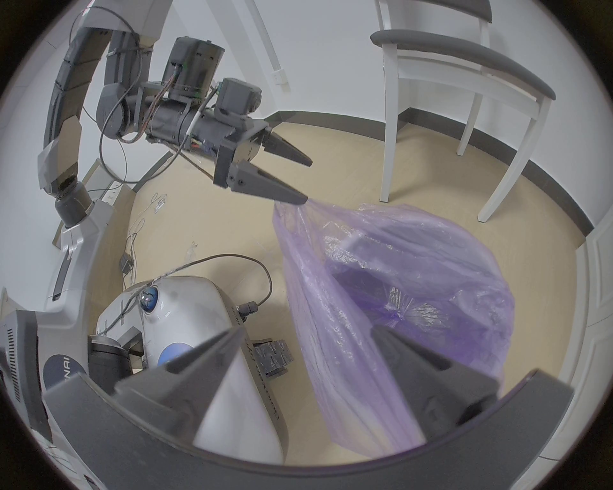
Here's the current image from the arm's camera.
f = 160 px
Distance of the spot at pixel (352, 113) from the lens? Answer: 637 millimeters.
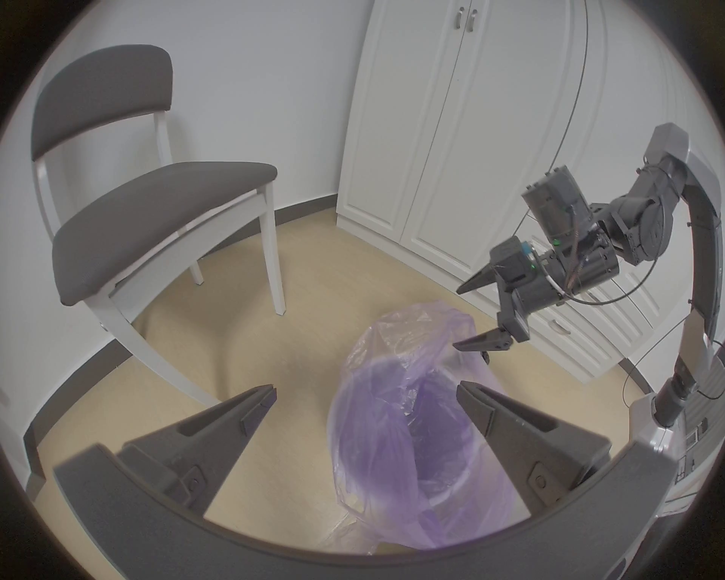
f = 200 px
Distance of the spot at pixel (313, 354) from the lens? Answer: 533 millimeters.
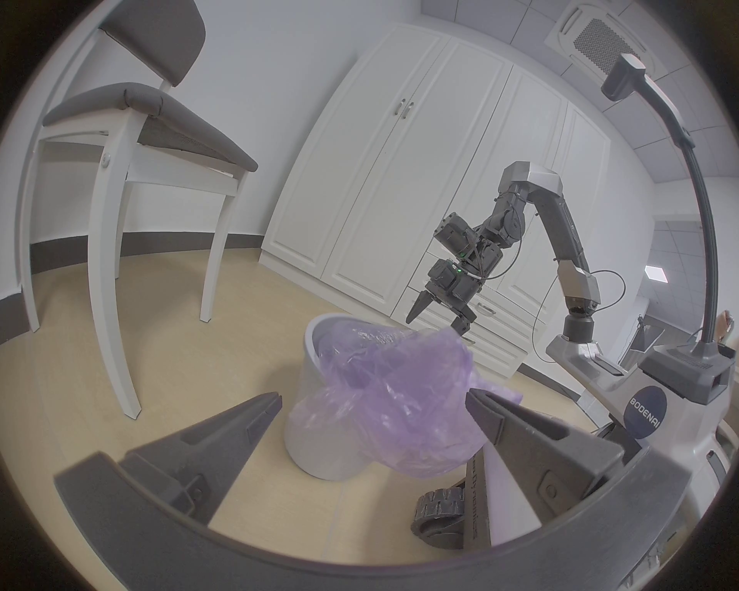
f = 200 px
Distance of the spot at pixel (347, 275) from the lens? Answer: 970 millimeters.
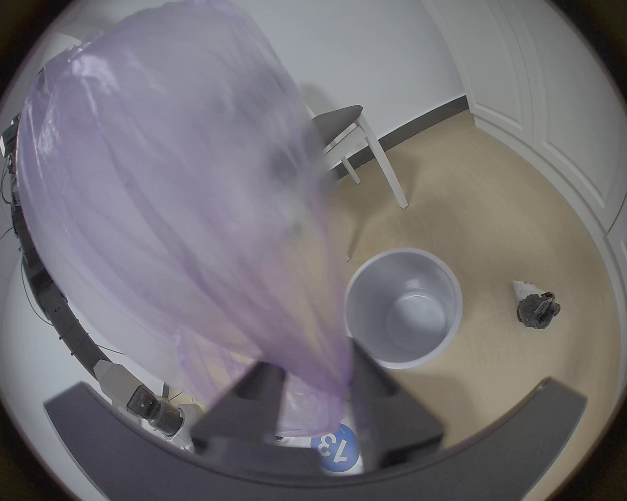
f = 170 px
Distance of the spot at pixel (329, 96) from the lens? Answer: 676 millimeters.
